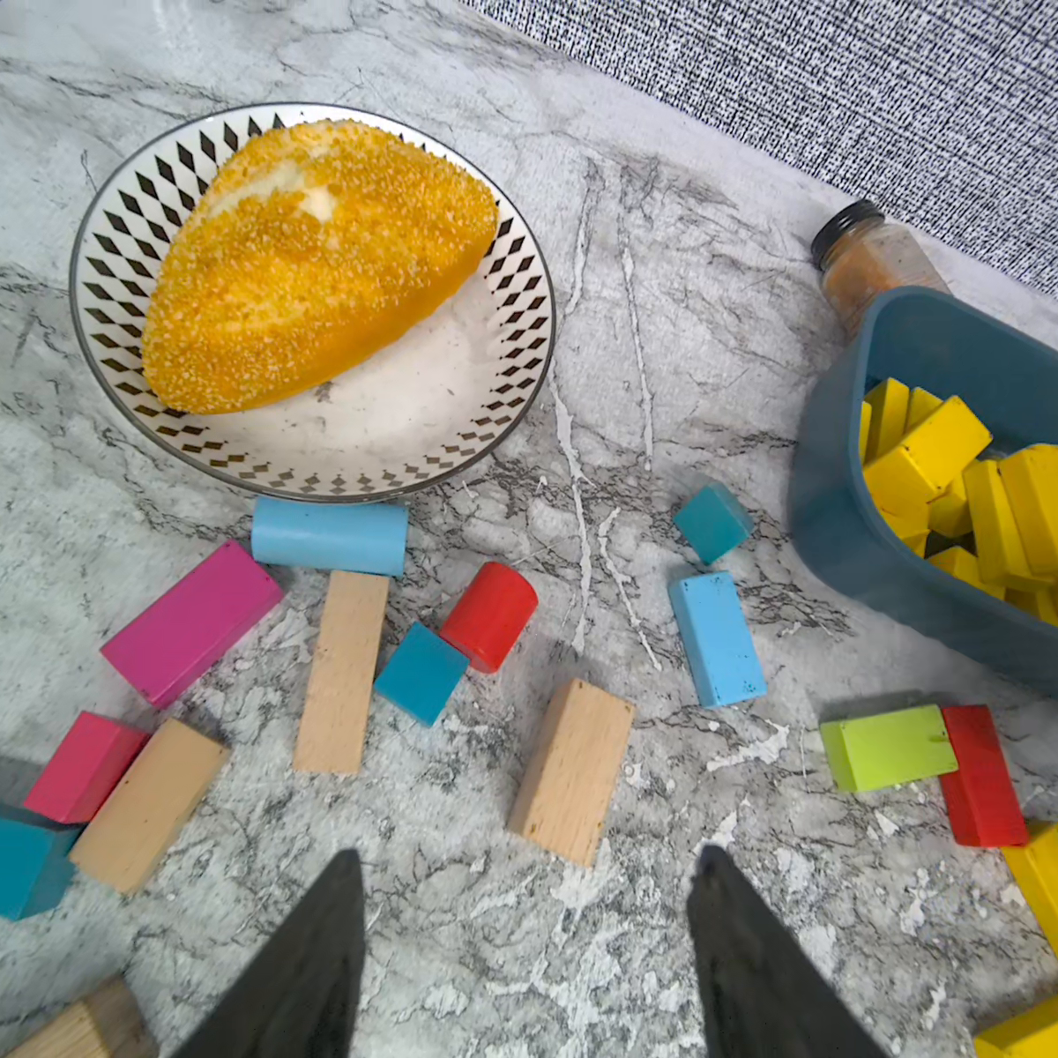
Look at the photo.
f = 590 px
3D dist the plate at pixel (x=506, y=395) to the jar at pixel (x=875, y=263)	24.4 cm
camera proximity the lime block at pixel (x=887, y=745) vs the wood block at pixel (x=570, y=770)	The wood block
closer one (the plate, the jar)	The plate
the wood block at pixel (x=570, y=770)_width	3.4 cm
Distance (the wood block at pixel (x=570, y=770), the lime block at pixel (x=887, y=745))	15.8 cm
